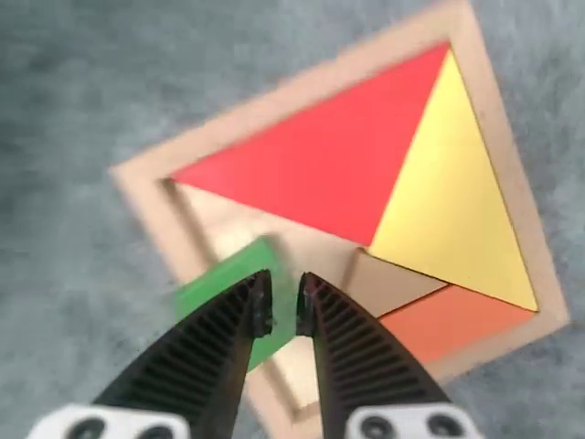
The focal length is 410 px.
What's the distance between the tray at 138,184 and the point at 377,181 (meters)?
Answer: 0.078 meters
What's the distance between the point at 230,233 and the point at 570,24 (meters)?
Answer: 0.138 meters
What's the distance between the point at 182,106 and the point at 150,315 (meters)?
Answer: 0.076 meters
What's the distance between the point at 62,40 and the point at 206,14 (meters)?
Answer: 0.046 meters
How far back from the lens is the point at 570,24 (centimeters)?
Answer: 14.1 centimeters
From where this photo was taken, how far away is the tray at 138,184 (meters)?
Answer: 0.134 meters
